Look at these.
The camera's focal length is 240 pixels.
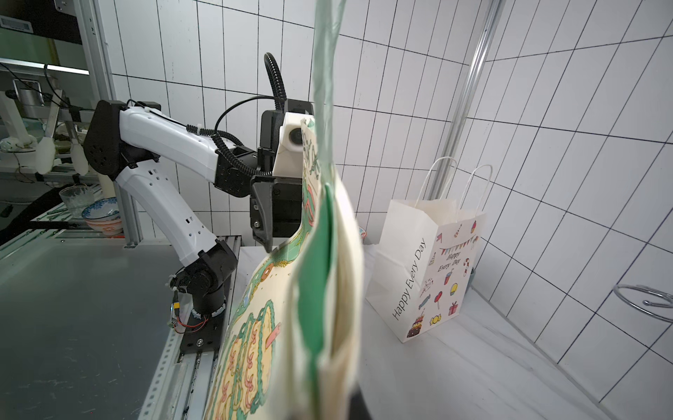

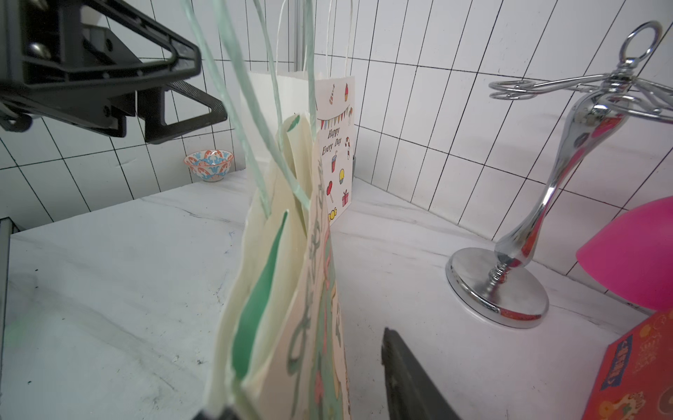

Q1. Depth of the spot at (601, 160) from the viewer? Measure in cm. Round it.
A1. roughly 39 centimetres

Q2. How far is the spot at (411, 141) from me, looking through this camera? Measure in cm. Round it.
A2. roughly 60 centimetres

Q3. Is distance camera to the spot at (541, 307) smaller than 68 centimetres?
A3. yep

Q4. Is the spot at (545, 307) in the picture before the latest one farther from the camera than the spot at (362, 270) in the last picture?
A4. yep

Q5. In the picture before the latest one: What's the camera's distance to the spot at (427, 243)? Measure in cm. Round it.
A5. roughly 45 centimetres

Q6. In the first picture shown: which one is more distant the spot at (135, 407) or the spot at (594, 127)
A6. the spot at (594, 127)

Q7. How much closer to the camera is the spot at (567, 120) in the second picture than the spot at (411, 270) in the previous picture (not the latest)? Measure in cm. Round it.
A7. 22 centimetres

